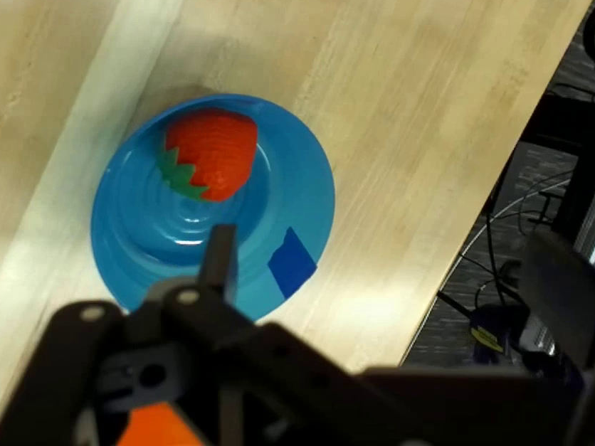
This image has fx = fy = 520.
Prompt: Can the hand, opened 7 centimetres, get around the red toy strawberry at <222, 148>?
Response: Yes

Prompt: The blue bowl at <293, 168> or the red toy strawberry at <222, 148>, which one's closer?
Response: The red toy strawberry

